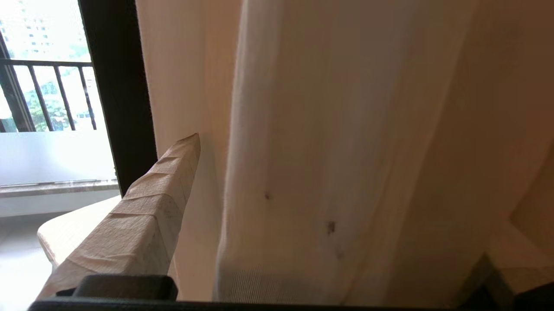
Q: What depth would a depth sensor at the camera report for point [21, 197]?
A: 5.4 ft
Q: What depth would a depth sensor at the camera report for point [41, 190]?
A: 5.4 ft
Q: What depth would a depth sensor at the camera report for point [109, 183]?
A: 5.7 ft
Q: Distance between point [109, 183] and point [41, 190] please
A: 1.2 ft
